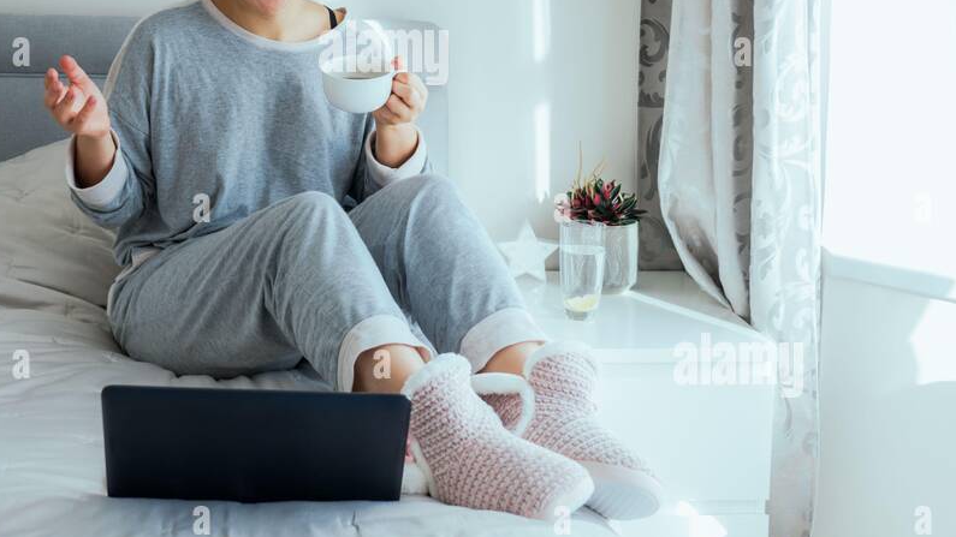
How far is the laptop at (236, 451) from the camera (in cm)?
122.3
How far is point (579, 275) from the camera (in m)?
2.268
